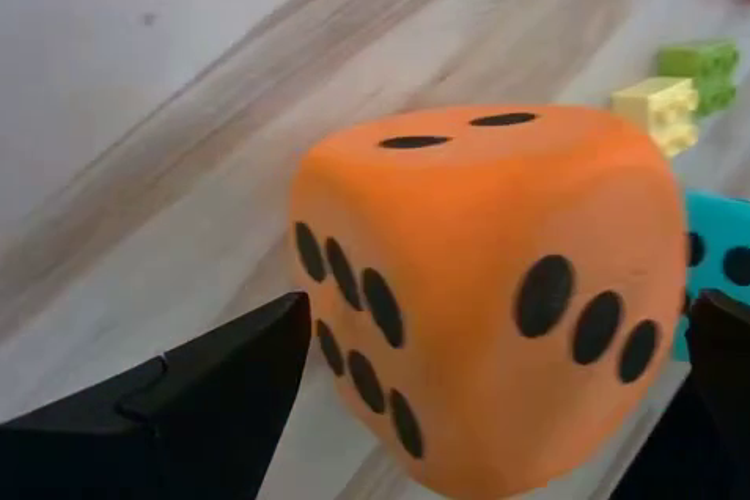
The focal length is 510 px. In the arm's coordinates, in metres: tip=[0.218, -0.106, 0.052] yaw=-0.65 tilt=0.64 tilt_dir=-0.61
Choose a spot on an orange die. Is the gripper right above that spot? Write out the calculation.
Orange die: pixel (485, 288)
Going straight down, the gripper lands at: (498, 310)
Error right in the image ≈ -0.014 m
Error up in the image ≈ 0.013 m
Image right, in the arm's axes = (cos(yaw), sin(yaw)) = (cos(-0.65), sin(-0.65)) = (0.796, -0.605)
Image up, in the arm's axes = (-sin(yaw), cos(yaw)) = (0.605, 0.796)
Move = error right × image right + error up × image up = -0.014 × (0.796, -0.605) + 0.013 × (0.605, 0.796) = (-0.003, 0.019) m
Target = tip + move = (0.218, -0.106) + (-0.003, 0.019) = (0.215, -0.087) m
Distance to move = √((-0.003)² + 0.019²) = 0.019 m
Lined up (within 0.02 m)? 0.019 < 0.02, so yes
